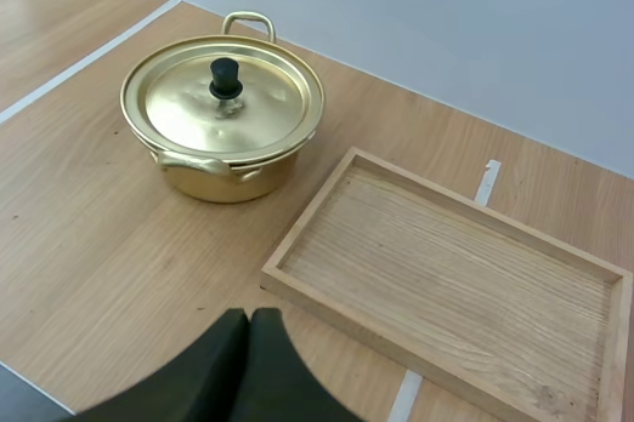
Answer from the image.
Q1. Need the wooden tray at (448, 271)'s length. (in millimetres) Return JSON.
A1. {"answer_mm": 260}

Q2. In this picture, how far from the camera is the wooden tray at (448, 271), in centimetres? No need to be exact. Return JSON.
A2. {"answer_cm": 39}

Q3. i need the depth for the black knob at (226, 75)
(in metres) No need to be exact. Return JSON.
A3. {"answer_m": 0.38}

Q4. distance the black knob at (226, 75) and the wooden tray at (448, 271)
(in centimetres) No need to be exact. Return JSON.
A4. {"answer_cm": 24}

